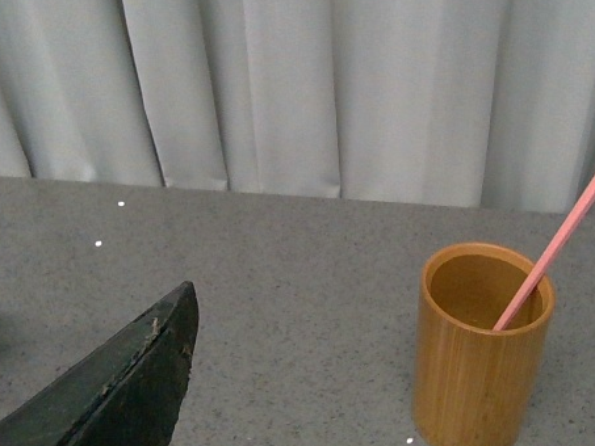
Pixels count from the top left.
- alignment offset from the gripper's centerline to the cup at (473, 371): Right: 6.0 centimeters, down: 18.7 centimeters
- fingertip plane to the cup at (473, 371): 13.6 centimeters
